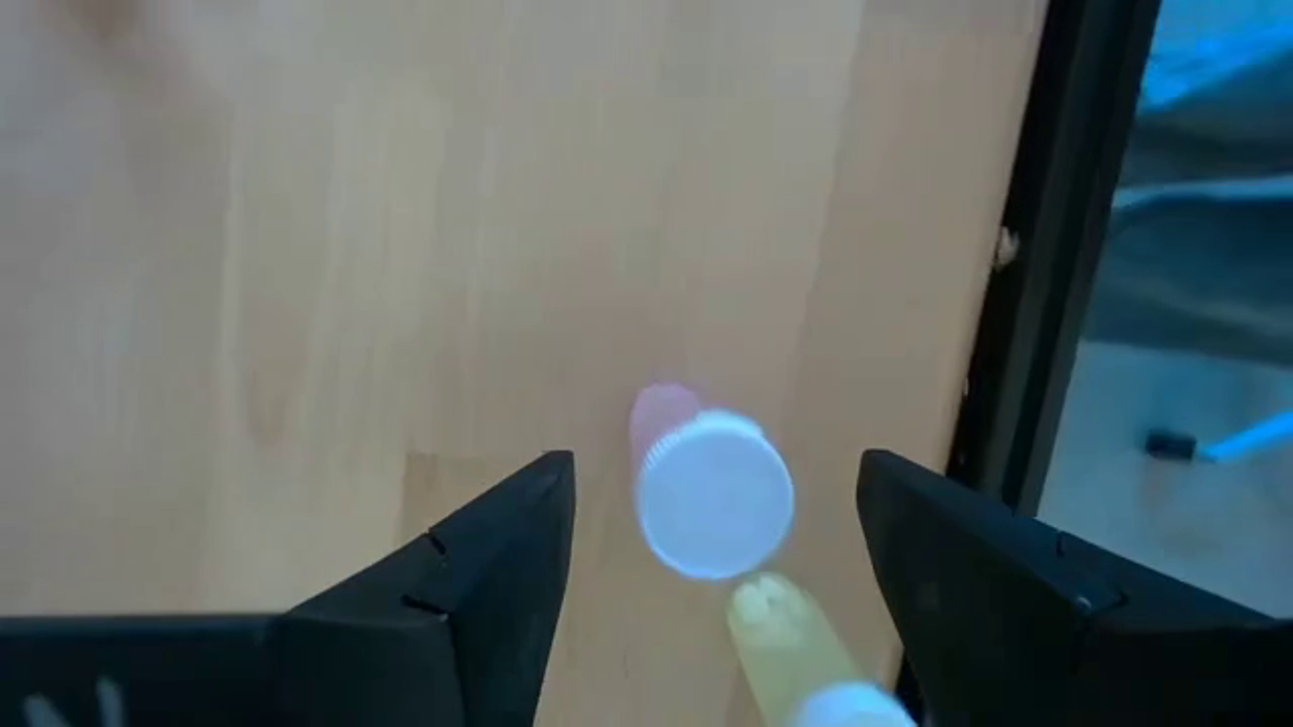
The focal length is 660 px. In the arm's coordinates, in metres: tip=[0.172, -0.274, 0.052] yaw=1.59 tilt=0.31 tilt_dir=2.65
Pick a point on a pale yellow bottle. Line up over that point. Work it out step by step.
Pale yellow bottle: at (799, 645)
Spot straight below the gripper: (709, 480)
Error right in the picture ≈ 0.026 m
Error up in the picture ≈ -0.044 m
Picture right, in the arm's axes = (cos(yaw), sin(yaw)) = (cos(1.59), sin(1.59)) = (-0.019, 1.000)
Picture up, in the arm's axes = (-sin(yaw), cos(yaw)) = (-1.000, -0.019)
Move = error right · picture right + error up · picture up = 0.026 · (-0.019, 1.000) + (-0.044) · (-1.000, -0.019) = (0.044, 0.027) m
Target = tip + move = (0.172, -0.274) + (0.044, 0.027) = (0.216, -0.247) m
Length of the move = √(0.044² + 0.027²) = 0.052 m
Lined up to begin with (within 0.02 m)? 0.052 ≥ 0.02, so no
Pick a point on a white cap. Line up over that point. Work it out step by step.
White cap: at (708, 491)
Spot straight below the gripper: (709, 480)
Error right in the picture ≈ 0.000 m
Error up in the picture ≈ -0.002 m
Picture right, in the arm's axes = (cos(yaw), sin(yaw)) = (cos(1.59), sin(1.59)) = (-0.019, 1.000)
Picture up, in the arm's axes = (-sin(yaw), cos(yaw)) = (-1.000, -0.019)
Move = error right · picture right + error up · picture up = 0.000 · (-0.019, 1.000) + (-0.002) · (-1.000, -0.019) = (0.002, 0.000) m
Target = tip + move = (0.172, -0.274) + (0.002, 0.000) = (0.174, -0.274) m
Length of the move = √(0.002² + 0.000²) = 0.002 m
Lined up to begin with (within 0.02 m)? 0.002 < 0.02, so yes
